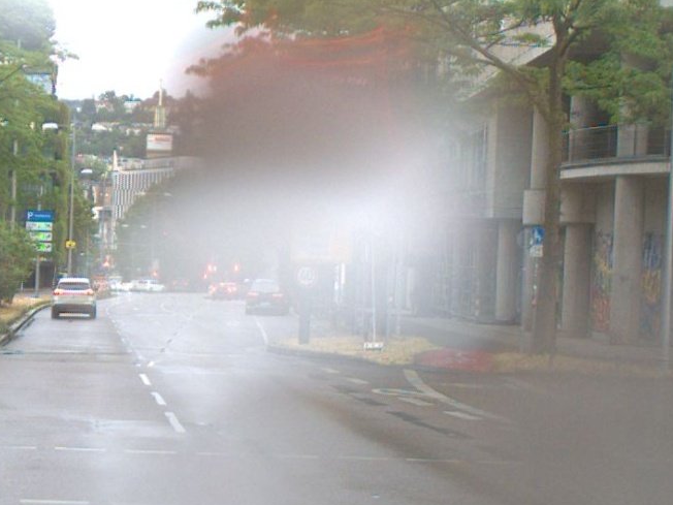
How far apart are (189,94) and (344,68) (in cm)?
480

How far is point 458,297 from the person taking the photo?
75.3m

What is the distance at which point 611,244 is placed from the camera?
52132 mm

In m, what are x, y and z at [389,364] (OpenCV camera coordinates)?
(1.13, 2.33, 36.89)

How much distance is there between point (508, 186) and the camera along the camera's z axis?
67709 mm

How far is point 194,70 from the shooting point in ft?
155

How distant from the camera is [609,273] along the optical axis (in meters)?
52.1

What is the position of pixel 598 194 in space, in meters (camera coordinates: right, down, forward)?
(8.19, -1.74, 54.31)

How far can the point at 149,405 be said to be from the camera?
75.2 ft

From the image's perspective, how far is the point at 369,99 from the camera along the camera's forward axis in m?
41.7

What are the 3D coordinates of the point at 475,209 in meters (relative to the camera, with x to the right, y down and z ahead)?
(5.78, -1.74, 71.73)

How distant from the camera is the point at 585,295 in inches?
2148

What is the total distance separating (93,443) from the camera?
16.8m
